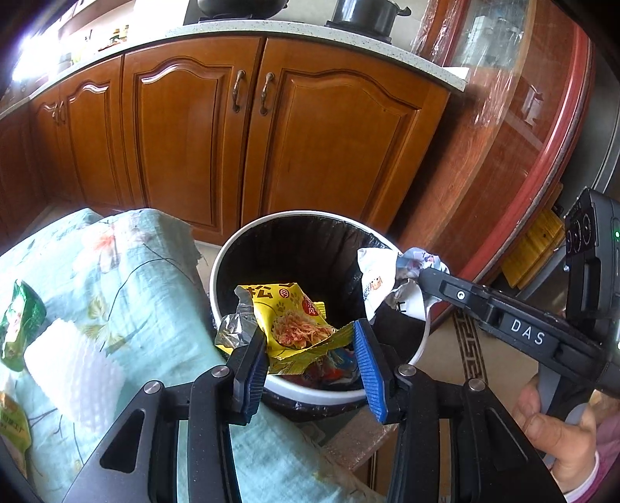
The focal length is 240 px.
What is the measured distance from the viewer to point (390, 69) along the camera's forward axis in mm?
384

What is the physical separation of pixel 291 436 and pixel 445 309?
414 millimetres

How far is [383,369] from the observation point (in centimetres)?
7.6

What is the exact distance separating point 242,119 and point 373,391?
0.618 meters

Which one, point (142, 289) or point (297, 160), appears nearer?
point (142, 289)

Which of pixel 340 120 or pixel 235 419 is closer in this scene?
pixel 235 419

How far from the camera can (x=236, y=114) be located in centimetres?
48.5

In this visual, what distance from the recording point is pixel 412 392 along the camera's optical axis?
0.204ft

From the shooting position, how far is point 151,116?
0.466 metres

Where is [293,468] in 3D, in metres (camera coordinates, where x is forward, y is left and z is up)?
(0.117, 0.014, -0.134)

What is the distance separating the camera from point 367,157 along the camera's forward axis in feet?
1.836

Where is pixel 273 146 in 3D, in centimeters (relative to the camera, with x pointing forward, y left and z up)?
(55.5, 10.5, 30.6)

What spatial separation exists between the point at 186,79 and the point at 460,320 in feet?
4.357

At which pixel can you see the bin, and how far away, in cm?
(388, 242), 26.4 cm

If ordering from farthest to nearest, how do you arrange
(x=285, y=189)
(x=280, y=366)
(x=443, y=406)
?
(x=285, y=189), (x=280, y=366), (x=443, y=406)

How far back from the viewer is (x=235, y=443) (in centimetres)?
11.9

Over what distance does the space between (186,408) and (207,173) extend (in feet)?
2.238

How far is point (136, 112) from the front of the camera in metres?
0.449
